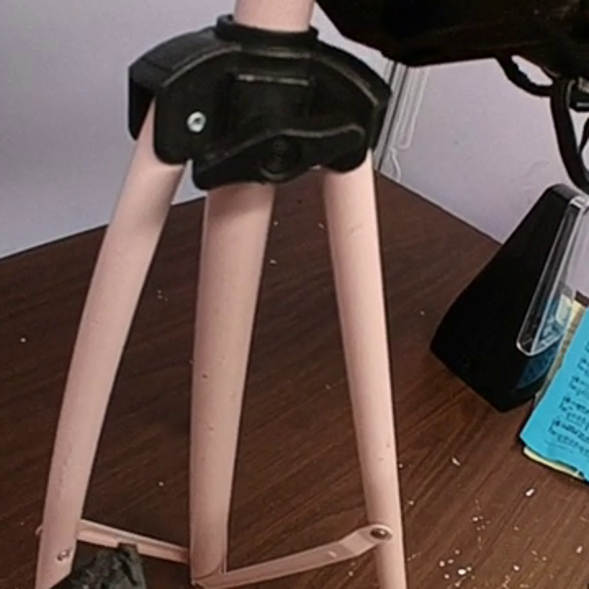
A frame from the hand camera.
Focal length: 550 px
Which way should the black metronome slide to get farther from the centre of the photo, right or left?

Right.

To slide the black metronome to the nearest side edge of the photo, which way should it move, left or right?

Right.

